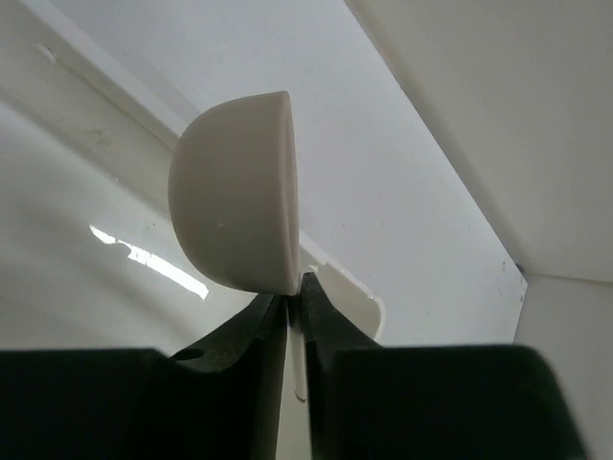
The depth of the spot at x=567, y=254 is 21.4 in.
In this photo, of the spot at x=390, y=177 and the spot at x=540, y=74, the one closer to the camera is the spot at x=540, y=74.
The estimated depth of the spot at x=403, y=206 from the camera is 15.7 in.
The range from the camera to the spot at x=460, y=260 is 19.0 in.
The camera is separated from the spot at x=184, y=30 by 9.4 in.
